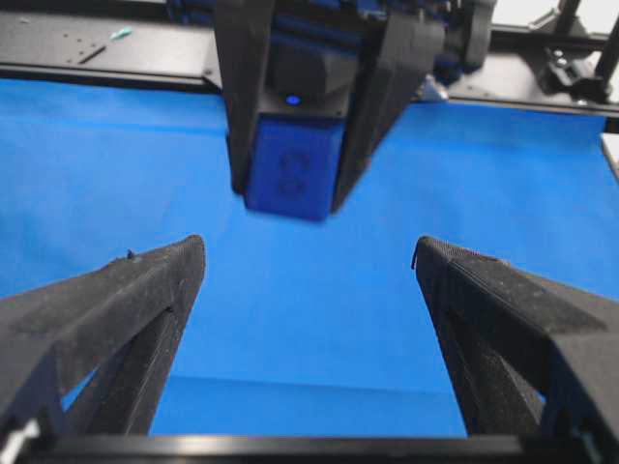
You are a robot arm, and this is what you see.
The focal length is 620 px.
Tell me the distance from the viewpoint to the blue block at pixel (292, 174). Roughly 21.0 cm.
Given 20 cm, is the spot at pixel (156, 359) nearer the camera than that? Yep.
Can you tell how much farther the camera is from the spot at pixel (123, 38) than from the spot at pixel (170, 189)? Roughly 17.3 cm.
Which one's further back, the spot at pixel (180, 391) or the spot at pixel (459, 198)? The spot at pixel (459, 198).
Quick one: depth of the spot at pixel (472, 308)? Roughly 12.4 cm.
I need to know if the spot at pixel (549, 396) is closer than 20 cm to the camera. Yep.
